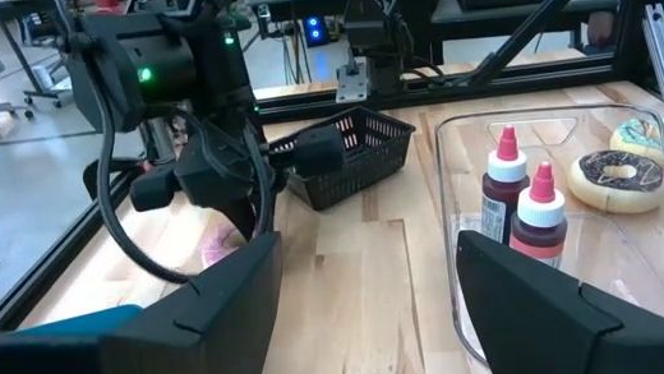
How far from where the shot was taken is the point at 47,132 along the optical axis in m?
3.419

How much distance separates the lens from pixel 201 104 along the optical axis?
0.327 metres

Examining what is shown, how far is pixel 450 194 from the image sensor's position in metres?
0.445

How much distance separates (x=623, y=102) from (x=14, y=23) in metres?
4.673

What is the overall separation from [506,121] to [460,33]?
37.7 cm

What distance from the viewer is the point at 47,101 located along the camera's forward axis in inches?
156.47

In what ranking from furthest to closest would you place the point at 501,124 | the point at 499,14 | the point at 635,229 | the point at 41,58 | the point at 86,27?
the point at 41,58, the point at 499,14, the point at 501,124, the point at 635,229, the point at 86,27

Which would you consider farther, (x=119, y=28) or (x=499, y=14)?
(x=499, y=14)

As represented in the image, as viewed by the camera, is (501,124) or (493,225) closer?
(493,225)

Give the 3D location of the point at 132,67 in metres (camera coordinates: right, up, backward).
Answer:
(-0.126, 0.076, -0.258)

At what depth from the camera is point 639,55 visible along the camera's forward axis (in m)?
0.582

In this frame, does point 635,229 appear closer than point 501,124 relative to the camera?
Yes

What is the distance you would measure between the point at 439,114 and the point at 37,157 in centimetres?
333.7

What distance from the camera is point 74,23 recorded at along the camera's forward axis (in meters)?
0.263

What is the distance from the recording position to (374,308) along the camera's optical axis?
0.336 metres

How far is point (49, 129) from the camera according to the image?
344.2 cm

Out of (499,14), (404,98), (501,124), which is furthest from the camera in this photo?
(499,14)

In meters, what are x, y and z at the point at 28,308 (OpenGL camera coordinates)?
(-0.290, -0.116, -0.397)

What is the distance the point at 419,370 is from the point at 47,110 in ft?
14.865

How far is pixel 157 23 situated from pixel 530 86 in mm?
543

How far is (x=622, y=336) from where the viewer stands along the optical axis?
0.057 meters

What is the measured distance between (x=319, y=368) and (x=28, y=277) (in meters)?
0.321

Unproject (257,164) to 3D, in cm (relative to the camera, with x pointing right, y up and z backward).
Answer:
(-5.6, 1.7, -31.0)
